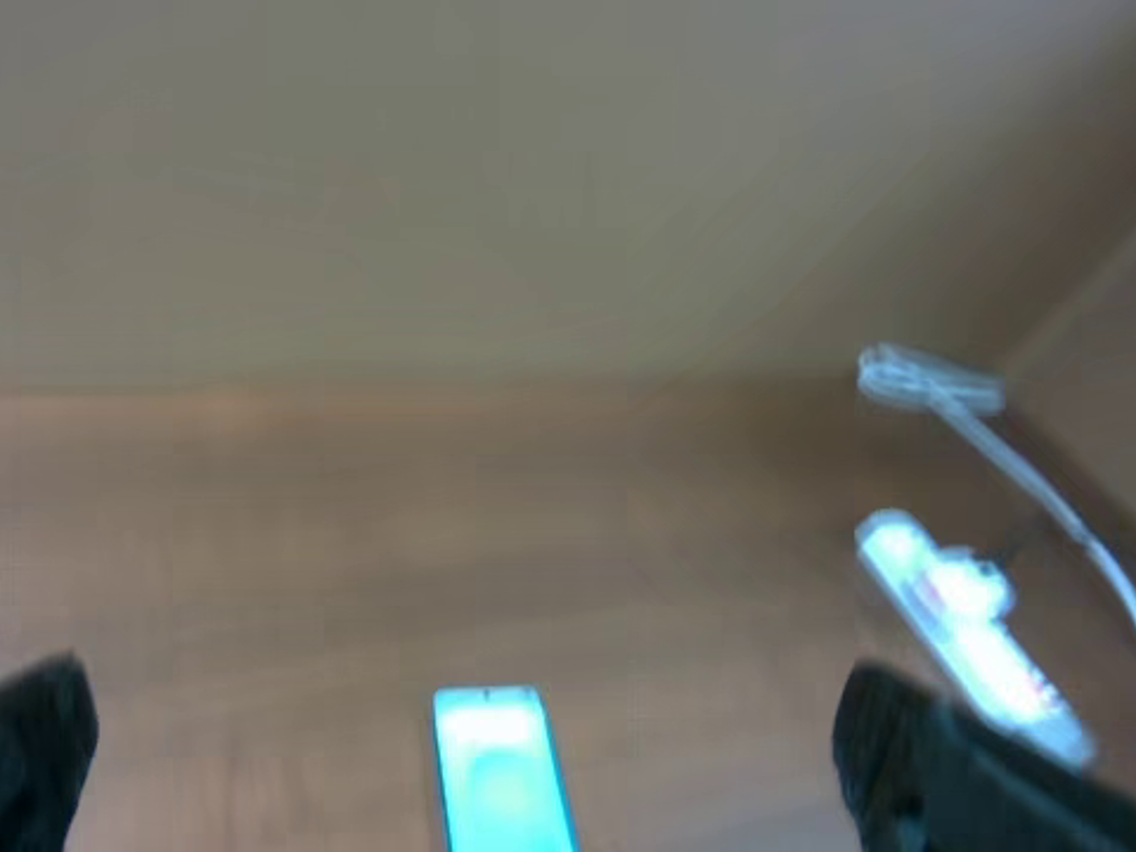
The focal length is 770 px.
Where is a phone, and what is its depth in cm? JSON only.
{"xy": [500, 765], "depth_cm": 42.8}
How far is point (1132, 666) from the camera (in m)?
0.64
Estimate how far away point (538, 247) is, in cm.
59.2
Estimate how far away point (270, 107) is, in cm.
45.0
